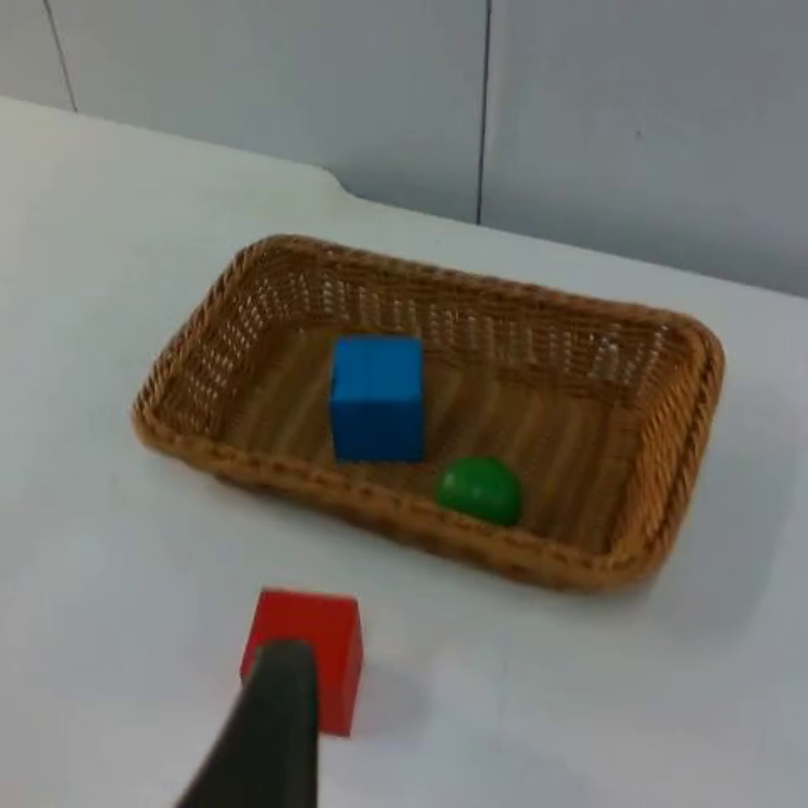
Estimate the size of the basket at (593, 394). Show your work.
Actual span ≈ 30.1 cm
Edge pixels: (167, 345), (698, 470)
Span in the image = √((698 − 167)² + (470 − 345)²) = 546 px
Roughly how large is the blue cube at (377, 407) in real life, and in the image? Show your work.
Actual span ≈ 7.0 cm
Edge pixels: (377, 337), (377, 460)
Span in the image = 460 − 337 = 123 px
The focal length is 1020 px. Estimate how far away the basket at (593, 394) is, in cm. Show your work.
Distance = focal length × actual span / span in the image = 1020 × 30.1 / 546 = 56.2 cm
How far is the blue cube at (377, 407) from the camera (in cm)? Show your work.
Distance = focal length × actual span / span in the image = 1020 × 7.0 / 123 = 58.0 cm
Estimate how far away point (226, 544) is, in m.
0.58
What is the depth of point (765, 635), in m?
0.50
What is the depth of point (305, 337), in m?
0.68
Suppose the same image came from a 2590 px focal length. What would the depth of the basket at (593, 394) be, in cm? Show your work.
Distance = focal length × actual span / span in the image = 2590 × 30.1 / 546 = 142.8 cm
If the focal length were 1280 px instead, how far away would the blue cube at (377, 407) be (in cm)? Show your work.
Distance = focal length × actual span / span in the image = 1280 × 7.0 / 123 = 72.8 cm
